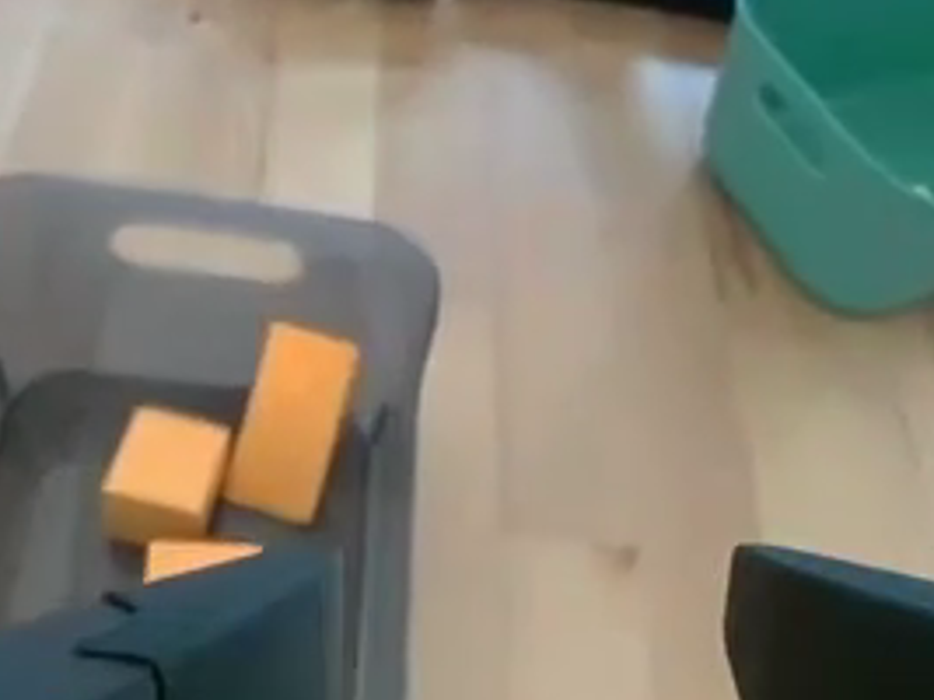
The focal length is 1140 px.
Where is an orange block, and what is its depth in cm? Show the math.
Location: (309, 362)
Endpoints: (267, 511), (318, 333)
Size in pixels = sqrt((318 - 267)^2 + (511 - 333)^2) = 185 px
Physical size: about 5.9 cm
Distance from the camera = focal length * physical size / size in pixels = 1140 * 5.9 / 185 = 36.4 cm
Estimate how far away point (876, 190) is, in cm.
43.4
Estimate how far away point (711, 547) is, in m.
0.404
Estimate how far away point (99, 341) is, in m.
0.380
